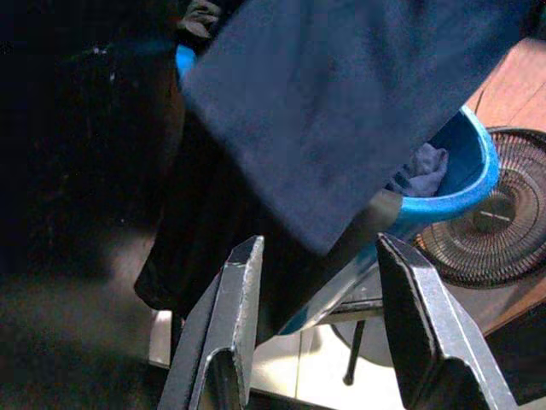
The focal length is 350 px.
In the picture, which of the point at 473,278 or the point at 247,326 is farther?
the point at 473,278

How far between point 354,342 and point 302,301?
0.590 metres

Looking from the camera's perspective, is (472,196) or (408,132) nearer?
(408,132)

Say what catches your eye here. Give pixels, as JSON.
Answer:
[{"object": "hanging garment", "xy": [342, 102]}]

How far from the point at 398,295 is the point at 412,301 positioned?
10mm

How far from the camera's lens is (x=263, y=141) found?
195 mm

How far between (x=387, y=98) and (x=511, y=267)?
667 millimetres

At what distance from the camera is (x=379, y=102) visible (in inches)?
6.95

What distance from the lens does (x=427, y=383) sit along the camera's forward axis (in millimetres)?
72

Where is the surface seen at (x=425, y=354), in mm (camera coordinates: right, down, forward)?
(31, 32, 72)

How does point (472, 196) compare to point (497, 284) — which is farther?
point (497, 284)

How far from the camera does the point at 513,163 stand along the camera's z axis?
63.3 cm

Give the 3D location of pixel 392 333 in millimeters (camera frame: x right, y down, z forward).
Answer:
(32, 35, 93)

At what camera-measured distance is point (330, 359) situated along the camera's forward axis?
903 millimetres

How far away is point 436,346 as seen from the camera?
0.068 m

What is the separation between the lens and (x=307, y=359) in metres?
0.885

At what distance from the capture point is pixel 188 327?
7.5cm
